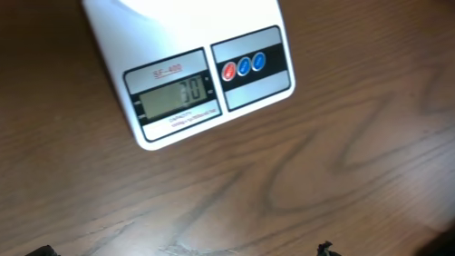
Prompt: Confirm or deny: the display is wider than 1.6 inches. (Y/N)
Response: N

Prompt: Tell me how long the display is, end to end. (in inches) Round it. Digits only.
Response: 2

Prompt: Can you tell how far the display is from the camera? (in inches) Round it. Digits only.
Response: 9

